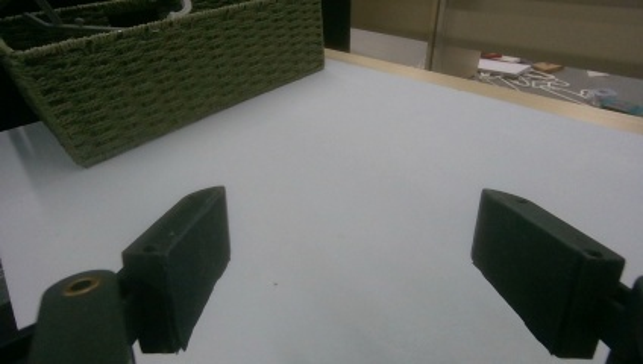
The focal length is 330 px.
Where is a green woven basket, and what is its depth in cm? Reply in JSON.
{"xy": [117, 87], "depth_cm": 34.5}
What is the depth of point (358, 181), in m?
0.306
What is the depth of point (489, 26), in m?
1.459
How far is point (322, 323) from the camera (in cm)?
20.1
